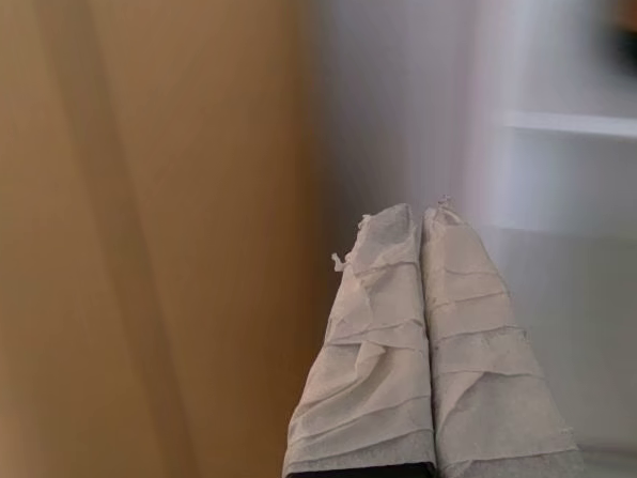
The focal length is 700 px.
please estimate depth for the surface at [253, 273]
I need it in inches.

roughly 19.6 in

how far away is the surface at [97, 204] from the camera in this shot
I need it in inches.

roughly 19.1 in

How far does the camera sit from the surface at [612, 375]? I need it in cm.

roughly 93.1 cm

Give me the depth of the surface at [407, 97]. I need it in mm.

roughly 529 mm

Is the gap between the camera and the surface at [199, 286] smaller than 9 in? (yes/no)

no

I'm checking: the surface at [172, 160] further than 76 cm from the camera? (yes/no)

no

